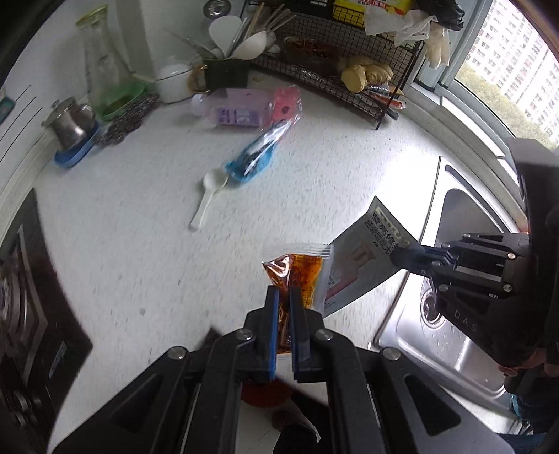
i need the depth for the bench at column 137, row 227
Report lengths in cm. The z-distance from the camera to the bench at column 137, row 227 is 23.5cm.
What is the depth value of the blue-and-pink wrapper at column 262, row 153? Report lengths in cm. The range from the camera to the blue-and-pink wrapper at column 262, row 153 is 27.3cm.
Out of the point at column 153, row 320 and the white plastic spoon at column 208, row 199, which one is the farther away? Given the point at column 153, row 320 and the white plastic spoon at column 208, row 199, the farther one from the lens is the white plastic spoon at column 208, row 199.
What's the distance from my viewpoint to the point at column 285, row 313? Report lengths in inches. Seen from the camera, the point at column 285, row 313 lies at a depth of 4.0in.
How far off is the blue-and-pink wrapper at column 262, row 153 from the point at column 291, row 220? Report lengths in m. A string stretched from the point at column 291, row 220 to the blue-and-pink wrapper at column 262, row 153 would measure 0.097m.
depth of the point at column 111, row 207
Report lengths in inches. The camera sees the point at column 111, row 207 at a depth of 9.6in.
